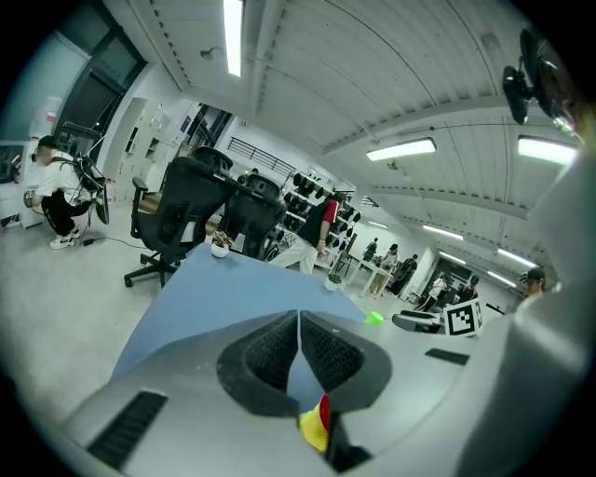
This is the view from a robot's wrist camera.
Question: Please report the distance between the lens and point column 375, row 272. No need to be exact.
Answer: 291 cm

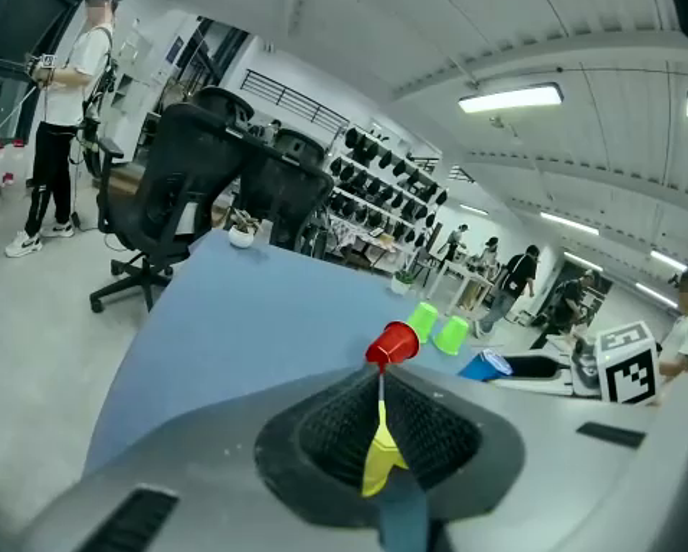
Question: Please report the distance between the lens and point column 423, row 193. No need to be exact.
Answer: 314 cm

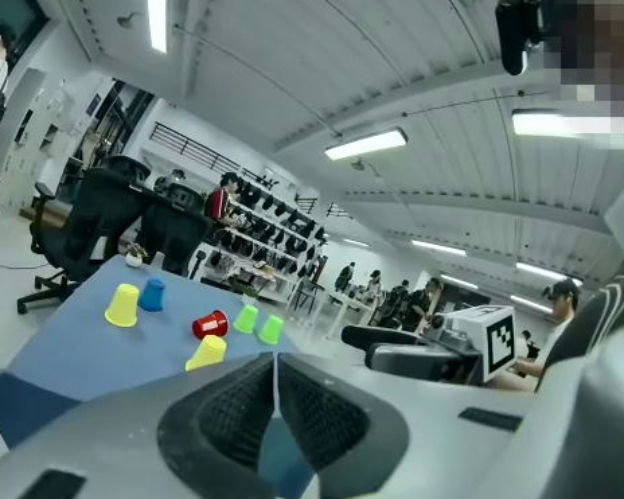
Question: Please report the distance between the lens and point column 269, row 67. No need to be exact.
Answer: 186 cm

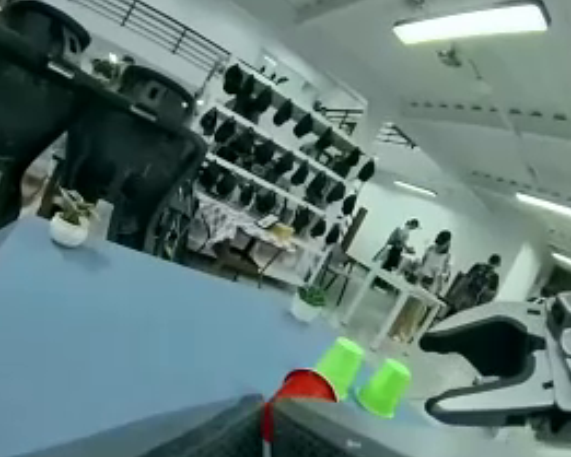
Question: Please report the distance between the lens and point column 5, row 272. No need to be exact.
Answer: 33 cm

